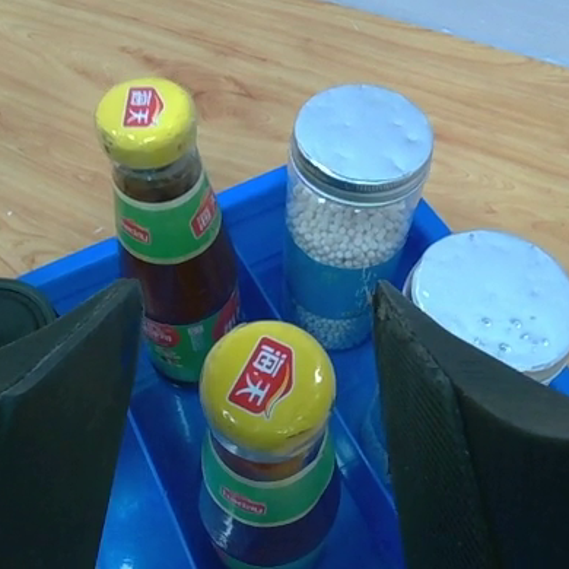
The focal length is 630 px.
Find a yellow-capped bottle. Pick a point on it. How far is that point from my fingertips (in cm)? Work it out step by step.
Where the fingertips would meet: at (250, 297), depth ~ 14.9 cm
Yellow-capped bottle: at (175, 251), depth ~ 24.1 cm
Ahead = object depth - fingertip depth = 24.1 - 14.9 = 9.2 cm
Right of the fingertips ~ -3.2 cm
Down from the fingertips ~ -0.5 cm
Total distance = sqrt(ahead**2 + right**2 + down**2) = sqrt(9.2**2 + (-3.2)**2 + (-0.5)**2) = 9.8 cm
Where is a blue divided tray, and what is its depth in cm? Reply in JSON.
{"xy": [155, 531], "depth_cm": 30.5}
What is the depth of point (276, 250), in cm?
35.2
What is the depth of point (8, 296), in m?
0.256
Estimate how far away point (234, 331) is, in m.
0.159
